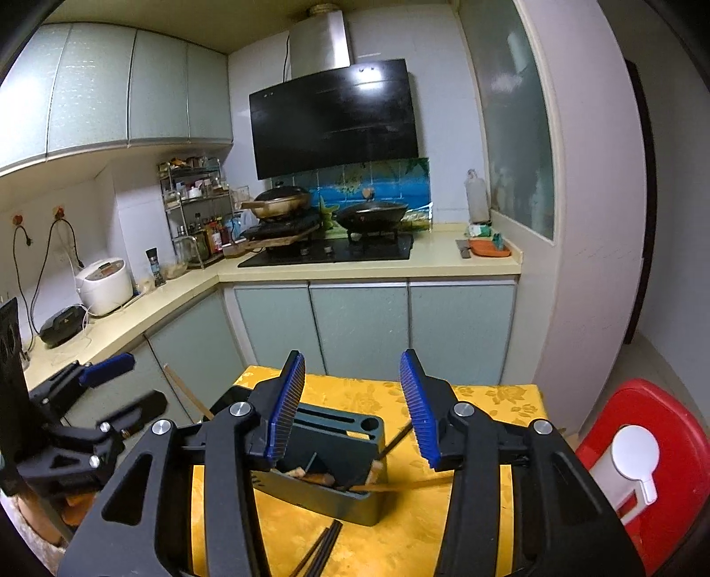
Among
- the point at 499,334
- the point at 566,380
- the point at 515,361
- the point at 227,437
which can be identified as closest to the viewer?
the point at 227,437

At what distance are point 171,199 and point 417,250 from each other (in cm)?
122.8

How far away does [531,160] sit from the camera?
589 millimetres

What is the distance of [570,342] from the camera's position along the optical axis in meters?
0.558

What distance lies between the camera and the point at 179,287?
0.994 meters

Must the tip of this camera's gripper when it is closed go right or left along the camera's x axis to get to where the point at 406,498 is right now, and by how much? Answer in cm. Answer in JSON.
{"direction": "right", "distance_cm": 7.4}

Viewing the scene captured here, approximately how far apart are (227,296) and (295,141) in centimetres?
81.9

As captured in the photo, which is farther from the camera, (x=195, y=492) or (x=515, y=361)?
(x=515, y=361)

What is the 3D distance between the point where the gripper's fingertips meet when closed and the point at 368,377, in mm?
1037

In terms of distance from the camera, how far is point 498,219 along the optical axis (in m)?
1.035

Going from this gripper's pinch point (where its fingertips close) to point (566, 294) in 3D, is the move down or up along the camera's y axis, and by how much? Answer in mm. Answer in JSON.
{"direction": "up", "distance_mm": 31}

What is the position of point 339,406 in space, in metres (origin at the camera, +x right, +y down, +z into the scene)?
(-0.024, 0.218, 0.487)

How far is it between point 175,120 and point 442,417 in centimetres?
152.7

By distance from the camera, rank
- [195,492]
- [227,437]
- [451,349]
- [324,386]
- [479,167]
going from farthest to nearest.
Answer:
[479,167] → [451,349] → [324,386] → [195,492] → [227,437]

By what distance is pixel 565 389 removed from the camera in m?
0.610

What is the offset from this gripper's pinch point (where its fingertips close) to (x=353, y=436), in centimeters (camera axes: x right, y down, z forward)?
(0.0, 11.1, 12.3)

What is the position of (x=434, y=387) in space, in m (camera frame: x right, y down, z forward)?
(0.030, 0.035, 0.092)

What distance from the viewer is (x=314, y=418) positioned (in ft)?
0.880

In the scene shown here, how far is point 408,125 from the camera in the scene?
3.461 feet

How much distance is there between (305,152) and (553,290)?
1.202 m

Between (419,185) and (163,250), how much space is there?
1357 millimetres

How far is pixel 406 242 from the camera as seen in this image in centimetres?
114.6

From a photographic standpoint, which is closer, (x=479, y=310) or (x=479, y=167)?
(x=479, y=310)

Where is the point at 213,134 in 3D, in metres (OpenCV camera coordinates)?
(-0.787, -0.888, 1.214)

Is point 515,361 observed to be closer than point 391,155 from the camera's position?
Yes

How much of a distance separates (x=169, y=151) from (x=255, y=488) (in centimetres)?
147.7

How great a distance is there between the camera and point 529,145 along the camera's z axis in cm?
57.9
